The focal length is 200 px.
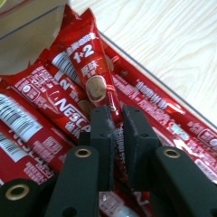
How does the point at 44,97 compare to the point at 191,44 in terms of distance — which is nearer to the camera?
the point at 44,97

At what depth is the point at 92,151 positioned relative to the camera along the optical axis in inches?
2.75

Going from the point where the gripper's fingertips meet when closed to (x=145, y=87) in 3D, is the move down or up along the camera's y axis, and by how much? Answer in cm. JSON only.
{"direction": "up", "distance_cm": 2.1}

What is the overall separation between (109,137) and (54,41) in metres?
0.10

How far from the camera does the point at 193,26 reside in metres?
0.28

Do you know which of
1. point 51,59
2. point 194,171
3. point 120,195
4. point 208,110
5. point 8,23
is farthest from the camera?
point 208,110

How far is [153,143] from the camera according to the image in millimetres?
75

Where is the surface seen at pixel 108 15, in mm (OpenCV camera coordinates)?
(0, -127, 268)

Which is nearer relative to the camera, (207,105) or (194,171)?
(194,171)

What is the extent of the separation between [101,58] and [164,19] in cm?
20.2

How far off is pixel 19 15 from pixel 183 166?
0.392 feet

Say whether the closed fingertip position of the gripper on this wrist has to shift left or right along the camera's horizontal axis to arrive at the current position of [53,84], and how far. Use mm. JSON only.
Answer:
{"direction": "left", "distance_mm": 39}

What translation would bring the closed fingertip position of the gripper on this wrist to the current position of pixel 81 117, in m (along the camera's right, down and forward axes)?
(-0.019, -0.002, 0.003)

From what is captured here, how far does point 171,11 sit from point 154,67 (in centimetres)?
11.9

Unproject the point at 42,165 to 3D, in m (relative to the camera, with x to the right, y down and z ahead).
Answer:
(-0.033, 0.029, 0.097)

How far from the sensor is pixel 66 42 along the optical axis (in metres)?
0.13

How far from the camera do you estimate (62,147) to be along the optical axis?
0.11 meters

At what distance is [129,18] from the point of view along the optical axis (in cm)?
27.1

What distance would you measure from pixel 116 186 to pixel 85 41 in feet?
0.29

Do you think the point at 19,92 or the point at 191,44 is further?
the point at 191,44

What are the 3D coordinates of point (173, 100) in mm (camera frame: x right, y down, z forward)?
(41, -5, 128)

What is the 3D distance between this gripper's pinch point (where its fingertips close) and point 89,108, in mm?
20

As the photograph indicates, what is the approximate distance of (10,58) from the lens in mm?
135

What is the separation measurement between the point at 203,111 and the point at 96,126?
6.53 inches

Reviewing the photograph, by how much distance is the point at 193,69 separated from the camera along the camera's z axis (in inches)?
9.40

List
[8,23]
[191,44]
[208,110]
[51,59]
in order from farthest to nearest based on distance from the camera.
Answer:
[191,44] > [208,110] > [51,59] > [8,23]

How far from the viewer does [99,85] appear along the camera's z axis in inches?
3.95
